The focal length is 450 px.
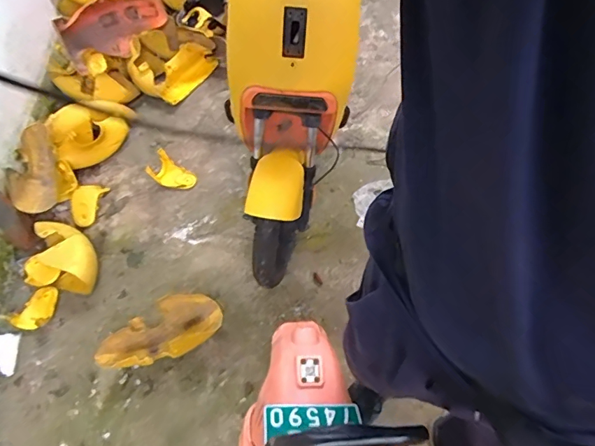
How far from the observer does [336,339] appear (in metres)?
1.386

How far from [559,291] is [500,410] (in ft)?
0.645

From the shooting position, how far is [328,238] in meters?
1.551

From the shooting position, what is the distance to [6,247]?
159.3cm

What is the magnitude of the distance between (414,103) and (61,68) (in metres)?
2.199

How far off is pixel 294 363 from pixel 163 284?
2.530 ft

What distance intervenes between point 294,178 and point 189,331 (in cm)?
56.7

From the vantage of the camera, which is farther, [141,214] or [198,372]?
[141,214]

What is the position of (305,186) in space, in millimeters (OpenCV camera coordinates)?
(22, -102, 1249)

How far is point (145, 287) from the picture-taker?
1545 millimetres

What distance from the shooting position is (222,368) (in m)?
1.352

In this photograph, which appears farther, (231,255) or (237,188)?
(237,188)

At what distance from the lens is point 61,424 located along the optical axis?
1.314 metres

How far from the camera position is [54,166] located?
1.801 meters

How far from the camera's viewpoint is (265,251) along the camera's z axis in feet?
3.905

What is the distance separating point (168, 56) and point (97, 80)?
0.379 meters

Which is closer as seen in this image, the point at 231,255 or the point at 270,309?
the point at 270,309

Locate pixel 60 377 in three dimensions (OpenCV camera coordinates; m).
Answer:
(-0.712, 0.464, 1.395)

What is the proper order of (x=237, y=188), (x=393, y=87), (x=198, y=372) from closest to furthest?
(x=198, y=372)
(x=237, y=188)
(x=393, y=87)

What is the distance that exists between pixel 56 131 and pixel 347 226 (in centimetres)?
121.5

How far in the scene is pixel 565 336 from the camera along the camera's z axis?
0.240m

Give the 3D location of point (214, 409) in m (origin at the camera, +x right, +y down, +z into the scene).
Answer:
(-0.232, 0.528, 1.284)

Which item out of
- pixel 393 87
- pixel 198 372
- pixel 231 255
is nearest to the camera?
pixel 198 372
